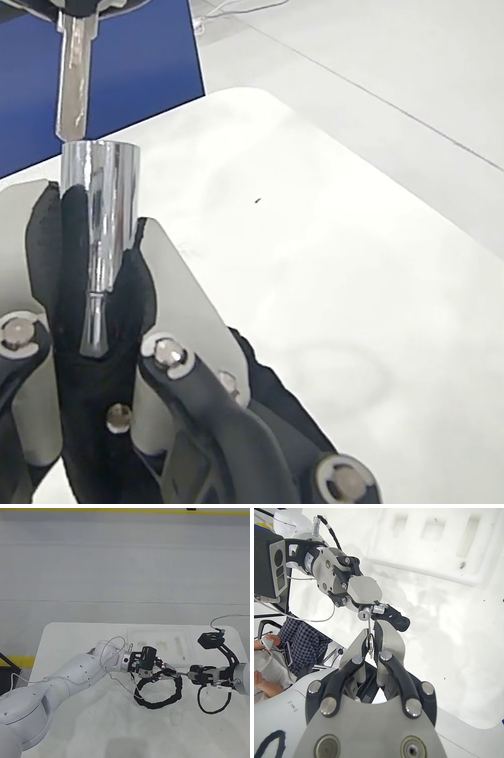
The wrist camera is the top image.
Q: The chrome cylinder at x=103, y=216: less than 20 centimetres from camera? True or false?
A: true
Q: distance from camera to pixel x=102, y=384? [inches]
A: 3.9 inches
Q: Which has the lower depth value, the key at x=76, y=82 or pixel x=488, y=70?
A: the key at x=76, y=82
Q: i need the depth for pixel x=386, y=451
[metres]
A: 0.293 metres
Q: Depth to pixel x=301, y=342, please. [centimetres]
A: 34.4 centimetres
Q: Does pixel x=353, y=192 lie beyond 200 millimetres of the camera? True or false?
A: true
